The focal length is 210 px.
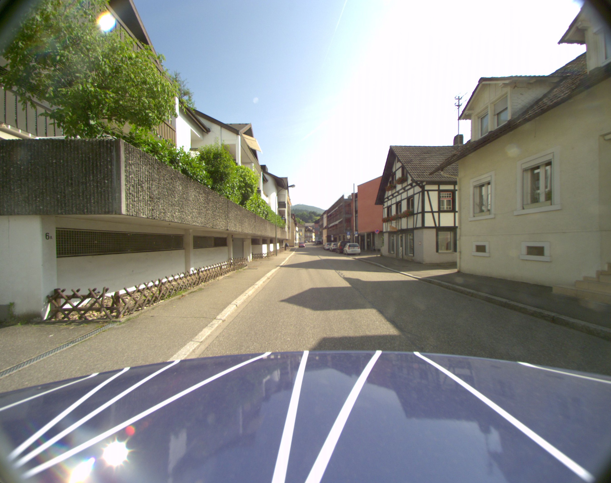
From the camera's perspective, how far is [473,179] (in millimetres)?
9272

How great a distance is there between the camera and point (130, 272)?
20.0 ft

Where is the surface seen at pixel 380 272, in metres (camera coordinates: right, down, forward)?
(4.29, 1.67, 12.47)

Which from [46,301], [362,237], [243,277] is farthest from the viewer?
[362,237]

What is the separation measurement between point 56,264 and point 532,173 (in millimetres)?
13064

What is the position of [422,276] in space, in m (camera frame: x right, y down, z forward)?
(5.85, 1.62, 10.84)

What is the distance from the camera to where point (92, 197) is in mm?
3641

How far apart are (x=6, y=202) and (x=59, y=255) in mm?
1186

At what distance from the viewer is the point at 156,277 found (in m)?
7.16

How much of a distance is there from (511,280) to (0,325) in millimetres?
13126

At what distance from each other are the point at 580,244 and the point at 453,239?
8.90 meters

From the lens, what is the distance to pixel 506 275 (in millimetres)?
7721

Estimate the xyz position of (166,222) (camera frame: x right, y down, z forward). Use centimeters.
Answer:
(-328, -51, 501)

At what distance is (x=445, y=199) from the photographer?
13965 millimetres

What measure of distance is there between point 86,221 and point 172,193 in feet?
6.10

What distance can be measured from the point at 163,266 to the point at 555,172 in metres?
12.6

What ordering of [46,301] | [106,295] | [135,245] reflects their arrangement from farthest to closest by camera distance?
[135,245]
[106,295]
[46,301]

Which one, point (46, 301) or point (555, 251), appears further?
point (555, 251)

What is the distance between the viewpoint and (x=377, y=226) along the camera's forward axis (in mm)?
30477

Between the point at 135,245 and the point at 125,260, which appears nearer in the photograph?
the point at 125,260

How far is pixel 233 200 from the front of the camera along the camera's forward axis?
33.5 ft

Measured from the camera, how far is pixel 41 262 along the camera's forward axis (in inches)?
152

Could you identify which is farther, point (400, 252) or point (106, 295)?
point (400, 252)
